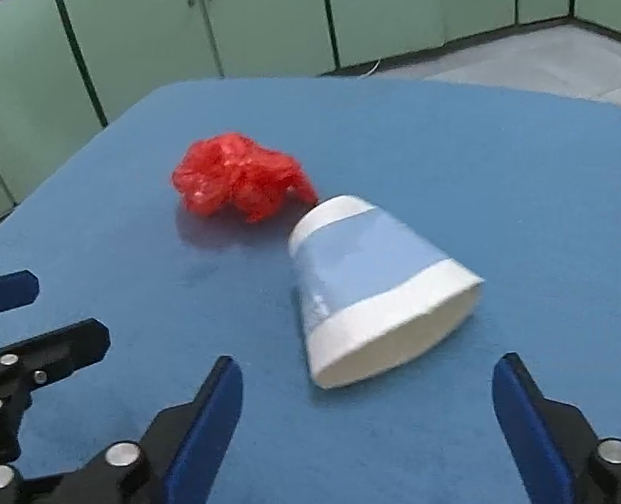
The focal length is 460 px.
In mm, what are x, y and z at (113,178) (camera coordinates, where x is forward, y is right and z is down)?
(407, -189, -68)

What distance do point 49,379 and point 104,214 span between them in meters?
0.241

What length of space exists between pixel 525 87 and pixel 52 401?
5.560 ft

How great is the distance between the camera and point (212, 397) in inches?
3.87

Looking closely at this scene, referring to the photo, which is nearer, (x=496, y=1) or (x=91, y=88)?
(x=91, y=88)

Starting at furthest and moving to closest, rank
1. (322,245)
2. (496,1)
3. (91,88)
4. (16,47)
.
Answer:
(496,1)
(91,88)
(16,47)
(322,245)

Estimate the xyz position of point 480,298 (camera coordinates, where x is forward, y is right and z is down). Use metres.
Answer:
(0.222, 0.086, 0.024)

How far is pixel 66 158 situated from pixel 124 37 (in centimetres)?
47.5

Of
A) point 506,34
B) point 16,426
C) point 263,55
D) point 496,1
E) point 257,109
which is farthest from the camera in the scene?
point 506,34

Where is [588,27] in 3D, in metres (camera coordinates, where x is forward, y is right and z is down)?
(1.867, 1.412, -1.180)

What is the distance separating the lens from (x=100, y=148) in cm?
46.9

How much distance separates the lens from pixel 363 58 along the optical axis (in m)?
1.683

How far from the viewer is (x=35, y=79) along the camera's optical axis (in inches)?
49.42

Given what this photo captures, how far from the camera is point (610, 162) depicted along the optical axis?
0.270 m

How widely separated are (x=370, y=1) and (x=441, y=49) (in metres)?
0.487

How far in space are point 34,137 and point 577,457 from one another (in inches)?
67.26

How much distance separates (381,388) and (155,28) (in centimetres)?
149.2

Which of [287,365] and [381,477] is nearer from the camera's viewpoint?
[381,477]

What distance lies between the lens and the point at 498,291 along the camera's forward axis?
0.223 m

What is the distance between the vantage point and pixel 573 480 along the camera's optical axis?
6.4cm

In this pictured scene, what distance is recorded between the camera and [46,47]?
1.214 meters

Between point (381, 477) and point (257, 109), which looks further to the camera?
point (257, 109)

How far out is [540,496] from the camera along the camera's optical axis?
0.073m
